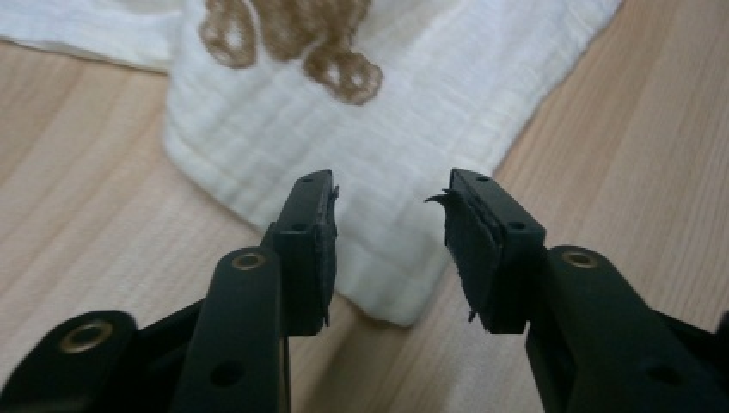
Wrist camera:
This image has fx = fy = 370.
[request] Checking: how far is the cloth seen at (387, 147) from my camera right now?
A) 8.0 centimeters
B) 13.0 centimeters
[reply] B
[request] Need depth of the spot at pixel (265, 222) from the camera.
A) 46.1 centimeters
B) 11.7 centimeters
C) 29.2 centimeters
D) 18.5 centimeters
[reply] B
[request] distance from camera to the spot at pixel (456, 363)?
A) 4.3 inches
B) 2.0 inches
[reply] A
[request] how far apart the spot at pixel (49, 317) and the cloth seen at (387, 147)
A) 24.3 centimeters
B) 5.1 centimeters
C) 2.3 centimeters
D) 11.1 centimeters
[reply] D
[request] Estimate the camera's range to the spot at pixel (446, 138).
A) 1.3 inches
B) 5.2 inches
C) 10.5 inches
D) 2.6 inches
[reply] B
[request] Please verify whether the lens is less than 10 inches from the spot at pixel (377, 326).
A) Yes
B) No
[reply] A
